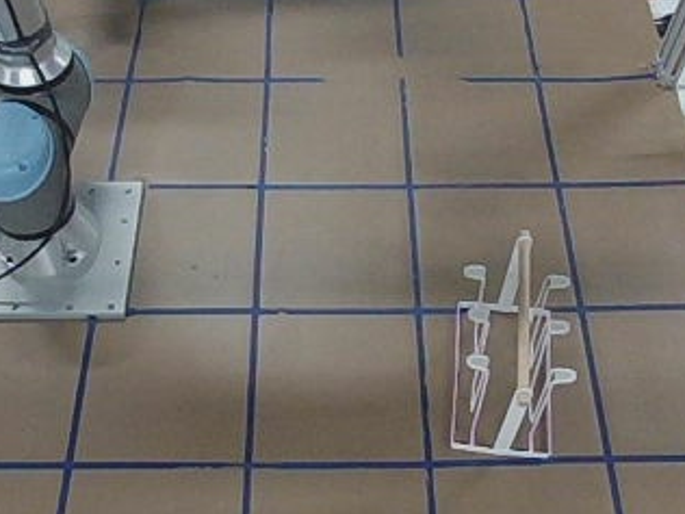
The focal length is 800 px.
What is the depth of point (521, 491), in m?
1.039
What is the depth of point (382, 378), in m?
1.124
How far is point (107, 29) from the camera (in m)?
1.482
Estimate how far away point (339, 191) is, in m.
1.295
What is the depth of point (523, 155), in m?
1.328
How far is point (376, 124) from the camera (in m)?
1.363
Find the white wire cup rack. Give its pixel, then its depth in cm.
(503, 384), 111.8 cm
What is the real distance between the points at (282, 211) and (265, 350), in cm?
25.2
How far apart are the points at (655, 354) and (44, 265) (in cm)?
89.0
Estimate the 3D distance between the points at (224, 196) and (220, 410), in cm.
38.3
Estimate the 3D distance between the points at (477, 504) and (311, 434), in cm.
23.8
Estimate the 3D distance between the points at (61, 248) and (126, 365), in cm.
19.9
